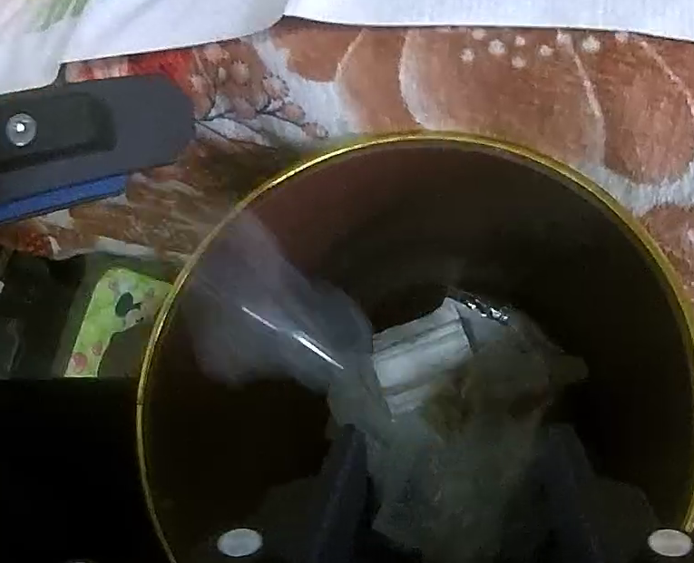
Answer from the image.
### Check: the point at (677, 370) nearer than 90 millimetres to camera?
no

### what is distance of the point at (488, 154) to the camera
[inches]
about 9.0 inches

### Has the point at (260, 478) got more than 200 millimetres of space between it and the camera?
yes

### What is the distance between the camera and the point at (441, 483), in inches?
about 13.4 inches

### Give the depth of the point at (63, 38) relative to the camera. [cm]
about 29.8 centimetres

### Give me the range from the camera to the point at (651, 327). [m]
about 0.207 metres

